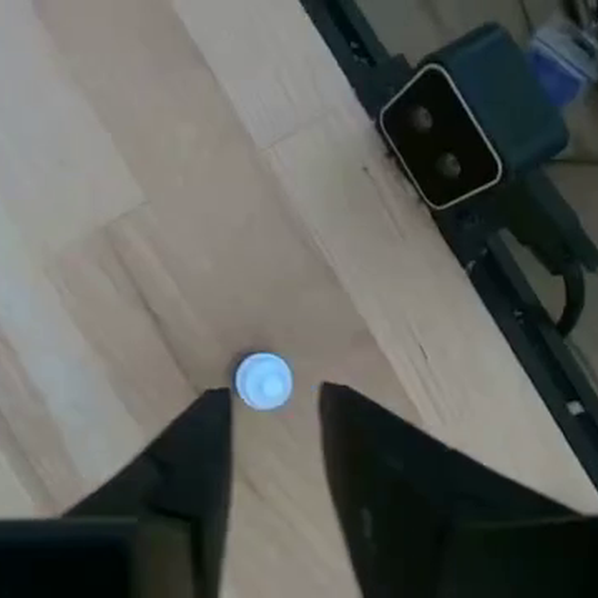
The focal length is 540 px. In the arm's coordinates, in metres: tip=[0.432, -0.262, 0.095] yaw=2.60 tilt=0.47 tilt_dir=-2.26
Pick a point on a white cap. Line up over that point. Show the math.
White cap: at (263, 372)
Spot straight below the gripper: (244, 388)
Gap right in the image ≈ 0.005 m
Gap up in the image ≈ 0.004 m
Image right, in the arm's axes = (cos(yaw), sin(yaw)) = (cos(2.60), sin(2.60)) = (-0.857, 0.516)
Image up, in the arm's axes = (-sin(yaw), cos(yaw)) = (-0.516, -0.857)
Move = gap right × image right + gap up × image up = 0.005 × (-0.857, 0.516) + 0.004 × (-0.516, -0.857) = (-0.006, -0.001) m
Goal = tip + move = (0.432, -0.262) + (-0.006, -0.001) = (0.426, -0.263) m
Length of the move = √((-0.006)² + (-0.001)²) = 0.006 m
Lined up to begin with (within 0.02 m)? 0.006 < 0.02, so yes
